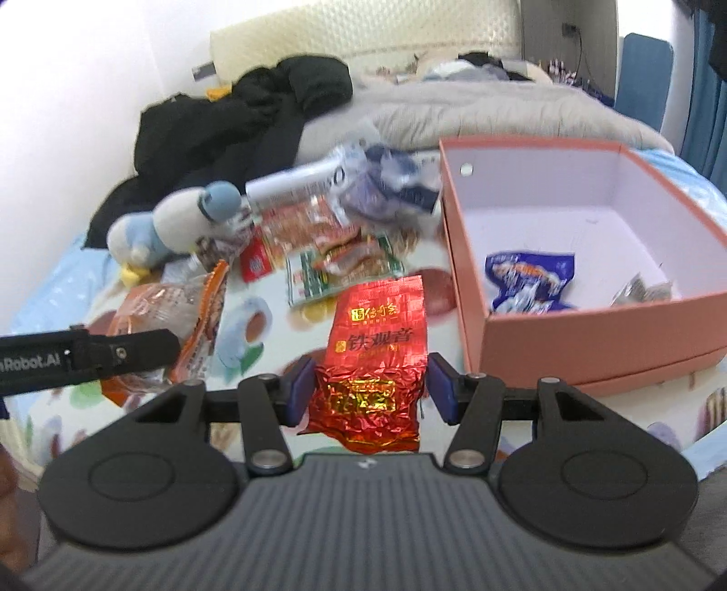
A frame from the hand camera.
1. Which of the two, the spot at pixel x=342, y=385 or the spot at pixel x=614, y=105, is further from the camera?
the spot at pixel x=614, y=105
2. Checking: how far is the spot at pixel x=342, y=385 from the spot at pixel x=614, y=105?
roughly 6.6ft
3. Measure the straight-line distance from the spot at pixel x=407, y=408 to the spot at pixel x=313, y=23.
roughly 6.5ft
